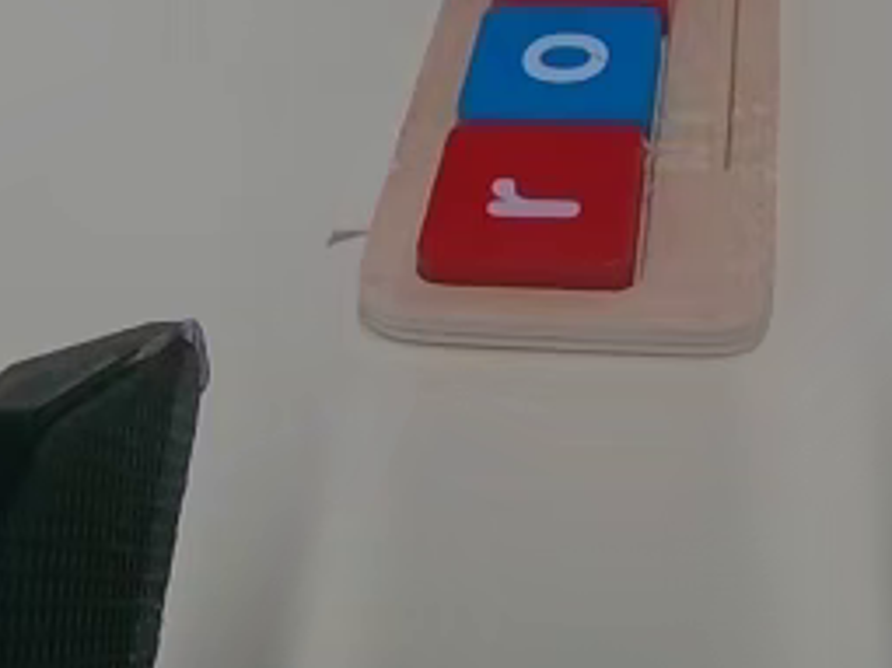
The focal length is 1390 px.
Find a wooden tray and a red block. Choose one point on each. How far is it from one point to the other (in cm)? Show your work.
Wooden tray: pixel (701, 299), depth ≈ 19.3 cm
Red block: pixel (536, 204), depth ≈ 20.3 cm
Offset across the image ≈ 2.7 cm
Depth offset = 20.3 - 19.3 = 1.0 cm
Total distance = √(offset across the image² + depth offset²) = √(2.7² + 1.0²) = 2.9 cm
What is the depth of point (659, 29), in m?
0.232
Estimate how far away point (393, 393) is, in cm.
19.0
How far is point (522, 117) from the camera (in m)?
0.216
